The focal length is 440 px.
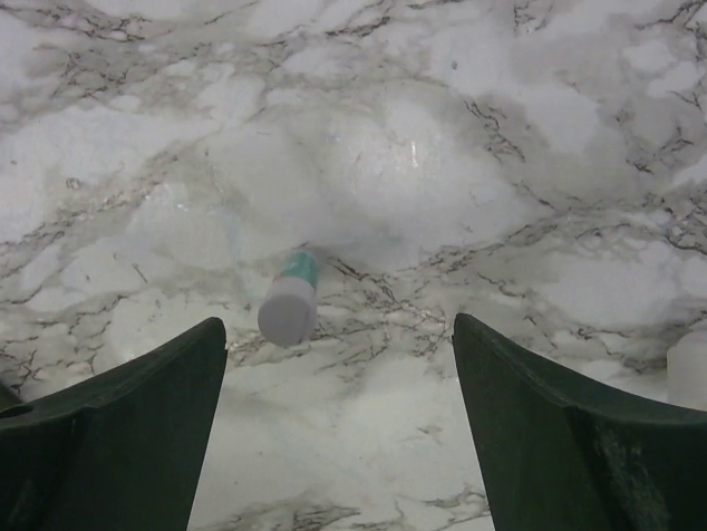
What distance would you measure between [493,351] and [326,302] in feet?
0.442

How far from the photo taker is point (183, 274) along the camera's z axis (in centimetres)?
22.2

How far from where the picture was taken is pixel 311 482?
25.3cm

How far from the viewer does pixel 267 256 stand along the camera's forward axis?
0.732 ft

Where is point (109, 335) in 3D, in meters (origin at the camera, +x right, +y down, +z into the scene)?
(-0.127, 0.036, 0.226)

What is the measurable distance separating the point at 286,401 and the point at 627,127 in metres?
0.231

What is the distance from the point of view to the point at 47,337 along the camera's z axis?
223mm

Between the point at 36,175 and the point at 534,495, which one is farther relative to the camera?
the point at 36,175

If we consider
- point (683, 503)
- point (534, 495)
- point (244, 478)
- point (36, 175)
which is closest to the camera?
point (683, 503)

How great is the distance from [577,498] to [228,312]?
19.0cm

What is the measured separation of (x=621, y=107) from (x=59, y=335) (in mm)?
311

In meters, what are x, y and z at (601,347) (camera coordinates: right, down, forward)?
(0.143, 0.047, 0.248)

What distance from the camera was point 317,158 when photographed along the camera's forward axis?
21.5cm

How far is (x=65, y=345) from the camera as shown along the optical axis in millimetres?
225

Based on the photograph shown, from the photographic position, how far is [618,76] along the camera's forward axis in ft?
0.712

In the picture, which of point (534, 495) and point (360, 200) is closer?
point (534, 495)

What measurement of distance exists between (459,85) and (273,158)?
0.098m

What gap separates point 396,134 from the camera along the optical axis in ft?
0.705

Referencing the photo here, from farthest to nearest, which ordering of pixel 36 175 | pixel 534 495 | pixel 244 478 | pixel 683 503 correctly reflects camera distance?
pixel 244 478 → pixel 36 175 → pixel 534 495 → pixel 683 503

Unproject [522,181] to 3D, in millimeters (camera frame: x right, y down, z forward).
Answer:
(87, -43, 225)

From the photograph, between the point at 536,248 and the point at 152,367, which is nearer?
the point at 152,367

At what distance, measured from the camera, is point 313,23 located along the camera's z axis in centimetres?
20.2

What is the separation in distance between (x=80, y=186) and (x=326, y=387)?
0.160 m
